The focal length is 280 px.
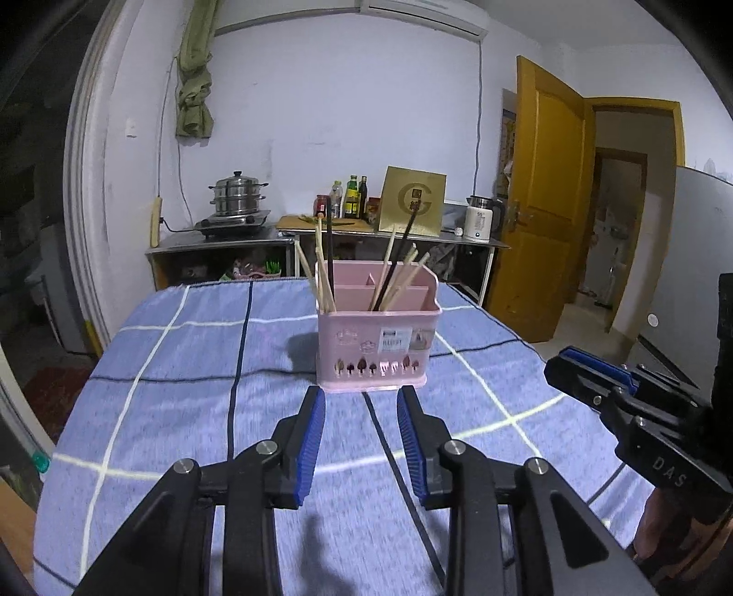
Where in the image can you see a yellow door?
[541, 206]

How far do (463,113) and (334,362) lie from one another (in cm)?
186.2

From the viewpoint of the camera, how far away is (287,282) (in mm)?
627

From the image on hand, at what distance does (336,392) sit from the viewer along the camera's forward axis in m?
0.344

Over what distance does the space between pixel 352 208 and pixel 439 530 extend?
62.71 inches

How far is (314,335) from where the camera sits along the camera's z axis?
456 mm

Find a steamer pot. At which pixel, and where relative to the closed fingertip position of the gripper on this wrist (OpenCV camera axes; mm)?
(238,197), offset (-595, -624, 1030)

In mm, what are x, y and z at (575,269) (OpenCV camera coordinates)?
(1617, -393, 1682)

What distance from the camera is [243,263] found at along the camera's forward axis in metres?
1.233

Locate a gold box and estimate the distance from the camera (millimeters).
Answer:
(409, 200), 1189 millimeters

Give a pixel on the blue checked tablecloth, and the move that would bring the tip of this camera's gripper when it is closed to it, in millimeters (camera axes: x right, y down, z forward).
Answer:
(183, 367), offset (-261, 32, 216)

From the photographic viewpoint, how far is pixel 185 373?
0.336 metres

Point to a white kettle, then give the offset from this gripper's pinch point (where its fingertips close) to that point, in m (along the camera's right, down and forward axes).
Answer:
[479, 218], offset (0.585, -0.553, 1.142)

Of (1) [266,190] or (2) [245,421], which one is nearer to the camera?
(2) [245,421]

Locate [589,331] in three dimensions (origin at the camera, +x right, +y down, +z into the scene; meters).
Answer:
(2.299, 0.102, 2.188)

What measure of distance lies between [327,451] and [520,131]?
1728mm

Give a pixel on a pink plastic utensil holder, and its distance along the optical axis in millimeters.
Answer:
(376, 342), 328 millimeters

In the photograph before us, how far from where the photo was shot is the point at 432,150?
1.484 m

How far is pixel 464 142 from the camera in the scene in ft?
4.830

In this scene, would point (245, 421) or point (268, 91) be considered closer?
point (245, 421)

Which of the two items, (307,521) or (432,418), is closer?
(432,418)

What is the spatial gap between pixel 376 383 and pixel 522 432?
0.659ft

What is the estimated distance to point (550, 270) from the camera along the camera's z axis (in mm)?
1603
